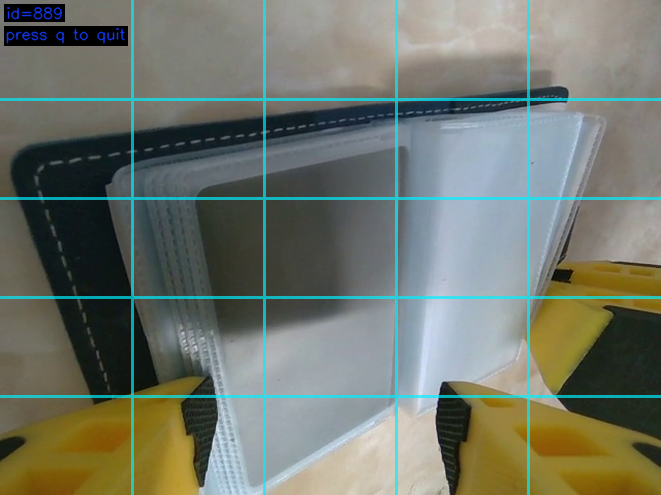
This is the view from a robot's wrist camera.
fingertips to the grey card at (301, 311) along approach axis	0.012 metres
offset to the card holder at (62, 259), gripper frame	left: 0.048 metres, up: 0.039 metres, back: 0.005 metres
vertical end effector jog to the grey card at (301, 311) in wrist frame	up: 0.016 metres
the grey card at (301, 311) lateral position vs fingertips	left: 0.006 metres
